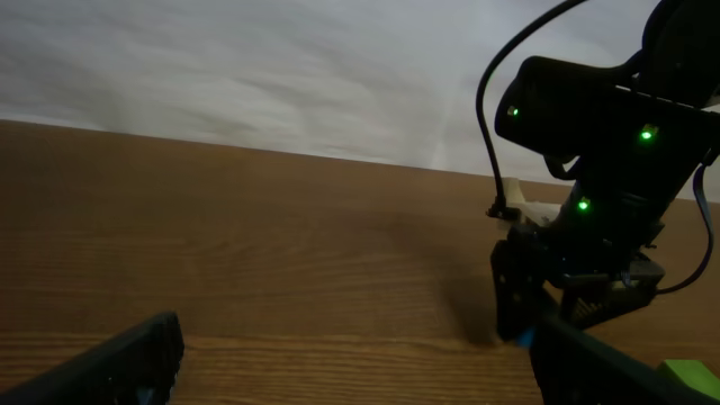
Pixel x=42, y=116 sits fifty-five centimetres from the camera.
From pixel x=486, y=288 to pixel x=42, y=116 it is sixty-eight centimetres.
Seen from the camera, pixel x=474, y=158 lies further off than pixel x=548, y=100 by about forty-five centimetres.
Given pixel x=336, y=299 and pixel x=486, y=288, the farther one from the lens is pixel x=486, y=288.
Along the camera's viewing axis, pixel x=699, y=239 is sixty-three centimetres out.
